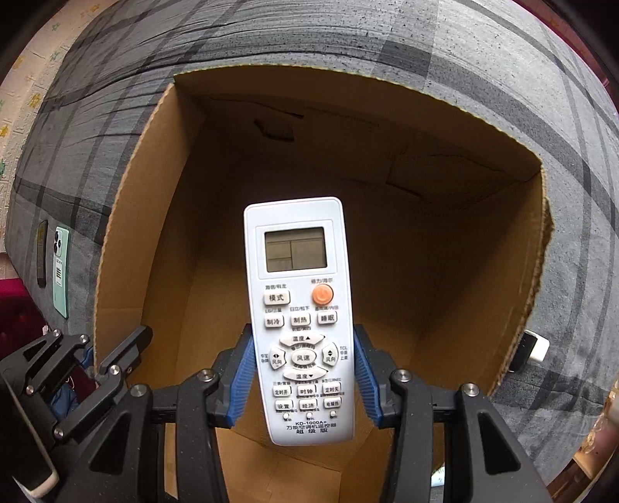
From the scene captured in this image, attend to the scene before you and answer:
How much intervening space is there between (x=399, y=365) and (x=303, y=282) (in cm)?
13.8

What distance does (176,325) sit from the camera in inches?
8.06

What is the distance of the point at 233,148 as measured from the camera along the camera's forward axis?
191 mm

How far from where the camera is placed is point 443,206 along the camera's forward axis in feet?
0.553

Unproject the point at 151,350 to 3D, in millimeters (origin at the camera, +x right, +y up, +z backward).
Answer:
(-136, -73, -170)

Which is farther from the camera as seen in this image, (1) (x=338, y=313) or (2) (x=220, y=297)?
(2) (x=220, y=297)

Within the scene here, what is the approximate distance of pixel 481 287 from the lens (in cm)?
10.9

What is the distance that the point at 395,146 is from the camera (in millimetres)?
120

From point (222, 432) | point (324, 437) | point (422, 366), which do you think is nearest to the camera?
point (324, 437)

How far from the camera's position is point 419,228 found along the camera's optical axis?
0.180m

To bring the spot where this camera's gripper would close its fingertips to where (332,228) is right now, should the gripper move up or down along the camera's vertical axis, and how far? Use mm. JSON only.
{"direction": "up", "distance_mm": 55}

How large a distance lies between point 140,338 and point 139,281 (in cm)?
4.2

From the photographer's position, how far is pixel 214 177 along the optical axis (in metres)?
0.186

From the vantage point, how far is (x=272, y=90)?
4.04 inches

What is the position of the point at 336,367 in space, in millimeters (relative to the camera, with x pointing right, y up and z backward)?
(14, -45, -102)

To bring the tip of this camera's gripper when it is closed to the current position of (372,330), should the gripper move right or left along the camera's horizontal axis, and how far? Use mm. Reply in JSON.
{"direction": "right", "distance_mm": 55}

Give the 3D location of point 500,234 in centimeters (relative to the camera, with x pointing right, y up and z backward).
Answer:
(11.0, 1.9, -9.9)

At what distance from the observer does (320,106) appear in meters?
0.108

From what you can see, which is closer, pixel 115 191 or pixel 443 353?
pixel 443 353

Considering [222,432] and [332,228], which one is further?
[222,432]

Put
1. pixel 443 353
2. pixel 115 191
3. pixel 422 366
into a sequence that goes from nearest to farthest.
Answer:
pixel 443 353
pixel 422 366
pixel 115 191

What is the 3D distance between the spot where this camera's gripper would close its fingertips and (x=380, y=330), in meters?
0.086

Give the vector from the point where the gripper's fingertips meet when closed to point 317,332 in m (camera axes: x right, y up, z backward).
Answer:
(0.004, 0.008, 0.025)

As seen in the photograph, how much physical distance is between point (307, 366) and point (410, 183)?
14.5cm

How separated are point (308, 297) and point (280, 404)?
0.055 meters

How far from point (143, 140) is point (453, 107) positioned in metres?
0.163

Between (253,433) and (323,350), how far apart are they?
0.187m
